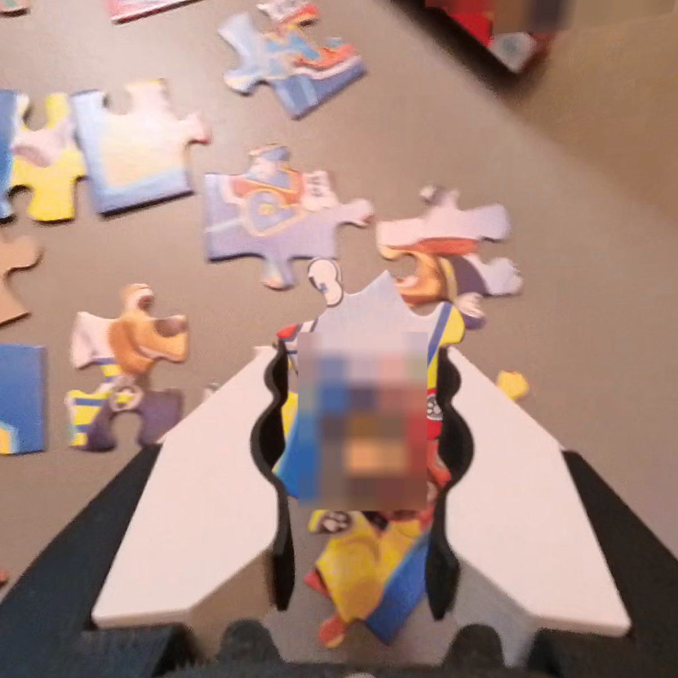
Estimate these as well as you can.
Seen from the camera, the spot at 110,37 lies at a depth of twenty-four centimetres.
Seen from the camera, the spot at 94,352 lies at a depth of twenty centimetres.
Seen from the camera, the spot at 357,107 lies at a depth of twenty-three centimetres.
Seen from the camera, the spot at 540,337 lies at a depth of twenty centimetres.
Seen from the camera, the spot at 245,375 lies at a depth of twelve centimetres.
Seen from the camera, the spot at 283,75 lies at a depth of twenty-three centimetres.
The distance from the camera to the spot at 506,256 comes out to twenty-one centimetres.
